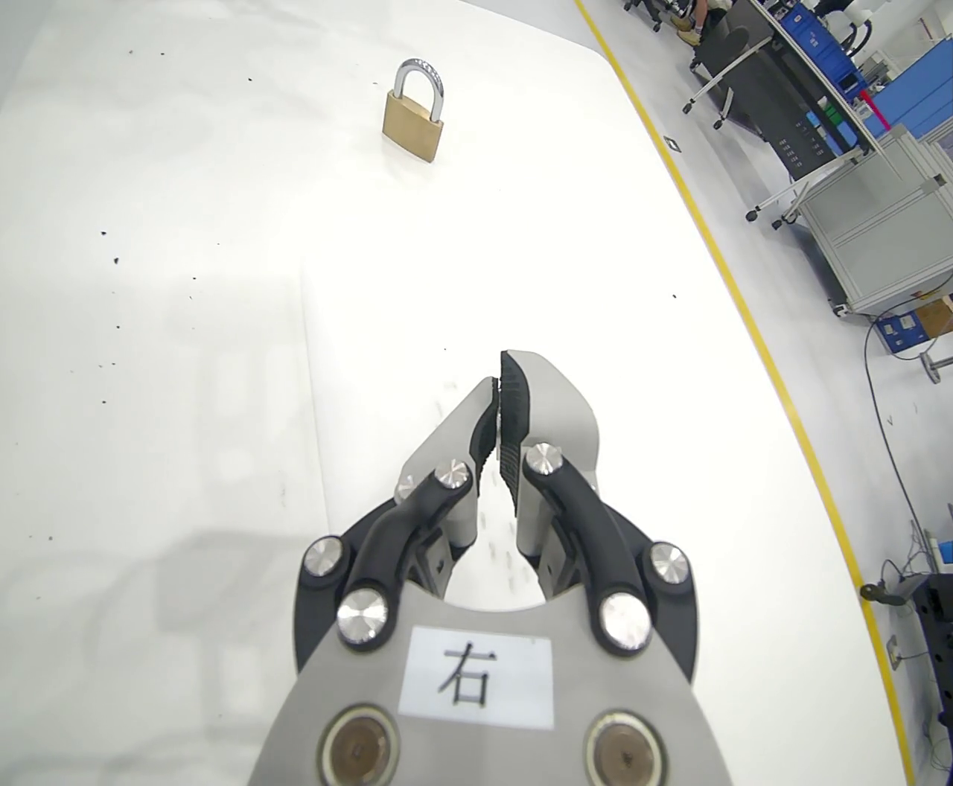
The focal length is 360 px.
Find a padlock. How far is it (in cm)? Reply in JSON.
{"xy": [412, 122], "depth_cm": 26.1}
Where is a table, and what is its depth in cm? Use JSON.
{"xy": [185, 185], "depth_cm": 20.2}
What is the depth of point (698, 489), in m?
0.261
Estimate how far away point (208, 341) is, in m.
0.176
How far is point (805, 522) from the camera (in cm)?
29.6
